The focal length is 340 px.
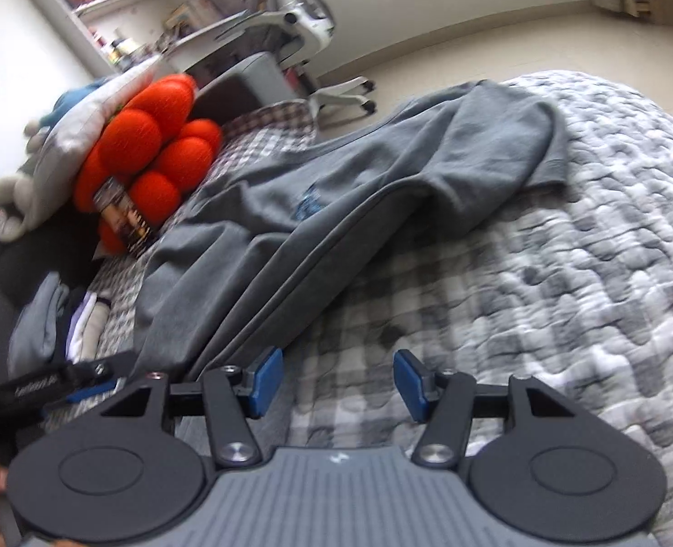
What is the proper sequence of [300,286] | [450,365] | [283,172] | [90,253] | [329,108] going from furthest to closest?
[329,108], [90,253], [283,172], [300,286], [450,365]

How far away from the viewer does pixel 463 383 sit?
0.086m

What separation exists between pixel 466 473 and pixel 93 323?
1.986 ft

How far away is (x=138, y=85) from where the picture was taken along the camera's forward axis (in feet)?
1.956

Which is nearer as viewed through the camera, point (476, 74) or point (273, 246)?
point (273, 246)

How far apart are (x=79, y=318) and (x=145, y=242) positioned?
0.193 m

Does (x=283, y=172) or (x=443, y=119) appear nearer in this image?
(x=443, y=119)

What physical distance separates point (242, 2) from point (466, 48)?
1.338 m

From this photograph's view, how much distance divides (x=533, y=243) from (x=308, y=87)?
1.709 meters

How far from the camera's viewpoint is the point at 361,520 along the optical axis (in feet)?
0.133

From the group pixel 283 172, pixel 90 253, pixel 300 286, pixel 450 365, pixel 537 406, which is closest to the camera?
pixel 537 406

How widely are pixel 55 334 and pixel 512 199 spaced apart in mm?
597

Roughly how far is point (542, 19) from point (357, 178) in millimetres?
2141

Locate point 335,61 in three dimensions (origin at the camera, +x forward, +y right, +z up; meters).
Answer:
(1.913, -0.007, 1.390)

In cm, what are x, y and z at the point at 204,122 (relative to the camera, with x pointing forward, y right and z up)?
(66.0, -29.4, 33.5)

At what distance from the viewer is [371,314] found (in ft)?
0.679

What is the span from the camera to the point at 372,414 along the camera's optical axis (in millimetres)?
165

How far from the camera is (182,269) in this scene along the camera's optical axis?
292mm

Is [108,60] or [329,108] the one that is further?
[329,108]

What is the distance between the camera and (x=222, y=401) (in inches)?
3.02

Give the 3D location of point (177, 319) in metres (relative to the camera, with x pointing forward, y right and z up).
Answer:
(0.233, -0.119, -0.034)

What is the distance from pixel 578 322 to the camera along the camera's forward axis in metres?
0.132

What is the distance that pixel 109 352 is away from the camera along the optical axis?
0.418 metres
